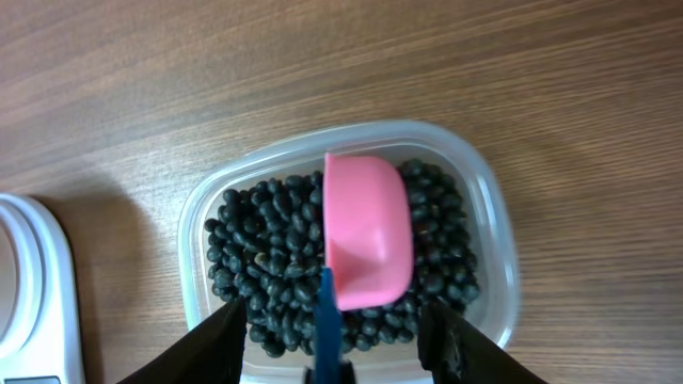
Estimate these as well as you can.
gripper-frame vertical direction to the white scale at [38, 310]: down
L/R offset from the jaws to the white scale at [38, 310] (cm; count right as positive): -24.2
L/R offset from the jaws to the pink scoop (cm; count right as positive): 1.2
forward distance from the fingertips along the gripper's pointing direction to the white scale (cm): 13.8
